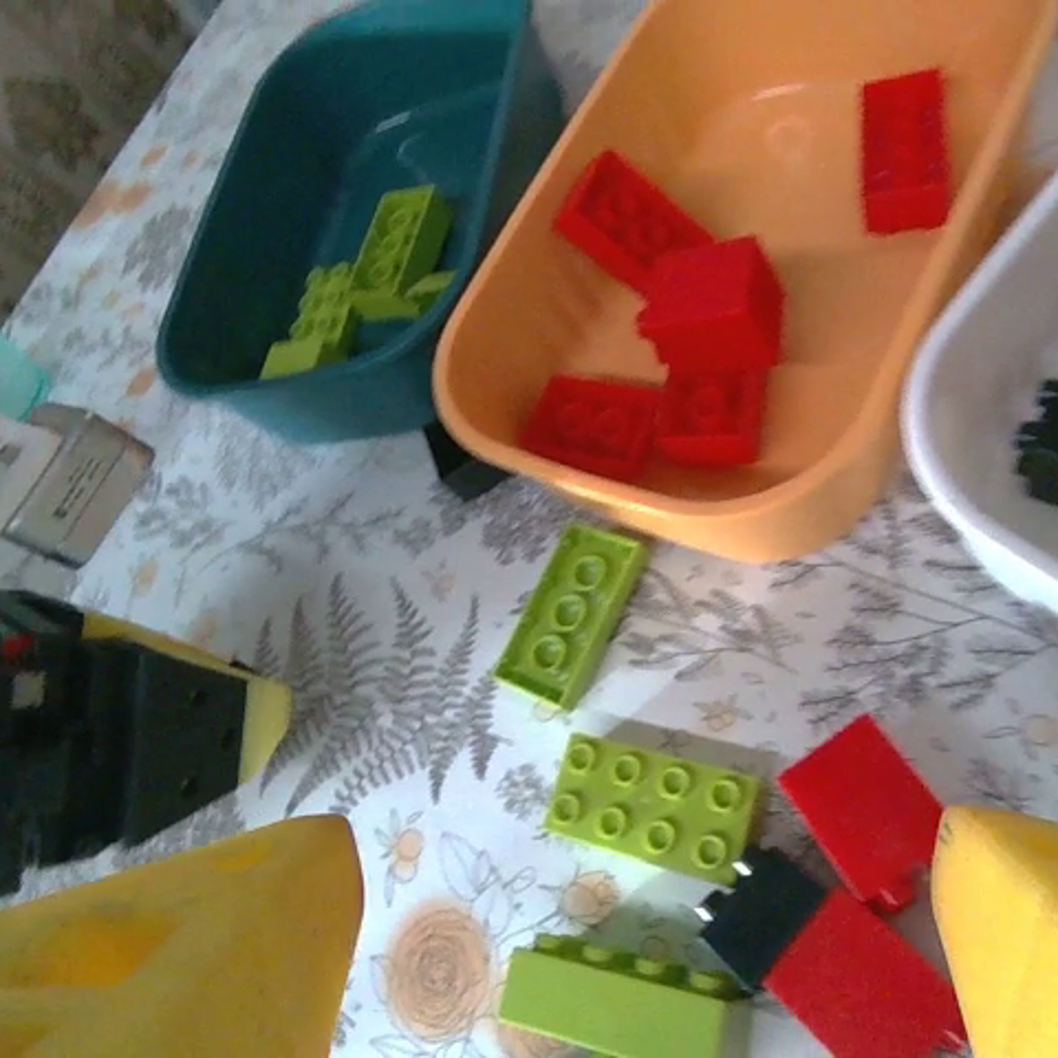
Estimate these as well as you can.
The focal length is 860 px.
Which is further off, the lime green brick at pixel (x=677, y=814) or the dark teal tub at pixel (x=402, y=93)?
dark teal tub
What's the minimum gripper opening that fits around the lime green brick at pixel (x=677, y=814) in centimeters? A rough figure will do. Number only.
3
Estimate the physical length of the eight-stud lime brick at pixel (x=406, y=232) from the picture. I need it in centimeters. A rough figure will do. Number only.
7
